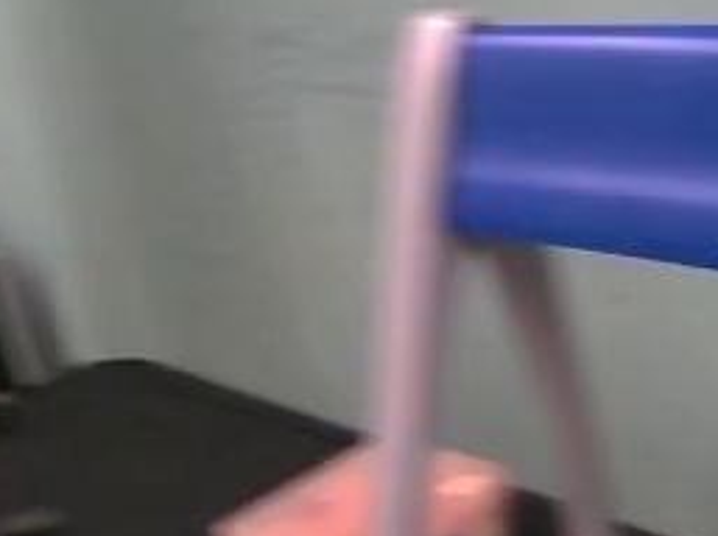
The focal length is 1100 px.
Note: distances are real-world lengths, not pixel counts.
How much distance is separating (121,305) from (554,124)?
4.243 ft

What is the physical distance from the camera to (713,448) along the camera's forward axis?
84.5 centimetres

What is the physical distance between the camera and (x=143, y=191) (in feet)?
4.672

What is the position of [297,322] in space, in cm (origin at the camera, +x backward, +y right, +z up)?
(-125.7, -6.6, -6.3)

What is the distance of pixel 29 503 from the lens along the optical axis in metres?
0.702

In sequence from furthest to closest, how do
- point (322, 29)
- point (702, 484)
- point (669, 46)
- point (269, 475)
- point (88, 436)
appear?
point (322, 29) → point (702, 484) → point (88, 436) → point (269, 475) → point (669, 46)

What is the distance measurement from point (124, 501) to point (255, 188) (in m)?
0.593

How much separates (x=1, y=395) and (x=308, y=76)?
65.0 cm

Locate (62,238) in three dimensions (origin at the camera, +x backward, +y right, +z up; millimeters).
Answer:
(-1653, -413, 35)

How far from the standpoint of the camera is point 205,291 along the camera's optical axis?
4.570 ft

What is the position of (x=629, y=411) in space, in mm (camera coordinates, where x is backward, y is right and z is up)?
(-905, 228, -120)

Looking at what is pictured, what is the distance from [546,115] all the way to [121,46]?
1.060 metres

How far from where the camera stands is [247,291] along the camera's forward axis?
131.7 centimetres

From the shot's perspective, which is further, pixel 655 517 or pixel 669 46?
pixel 655 517

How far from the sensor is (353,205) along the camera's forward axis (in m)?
1.109

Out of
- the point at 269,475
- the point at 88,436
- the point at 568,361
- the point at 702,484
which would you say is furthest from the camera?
the point at 702,484

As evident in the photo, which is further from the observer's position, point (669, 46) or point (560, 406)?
point (560, 406)

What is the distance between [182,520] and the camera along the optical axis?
0.648m

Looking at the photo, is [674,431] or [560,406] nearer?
[560,406]

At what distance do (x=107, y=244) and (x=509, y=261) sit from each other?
119.9 cm

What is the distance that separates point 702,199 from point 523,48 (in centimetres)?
8.3

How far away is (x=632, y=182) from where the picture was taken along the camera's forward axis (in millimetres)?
336

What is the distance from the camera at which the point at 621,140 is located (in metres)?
0.338
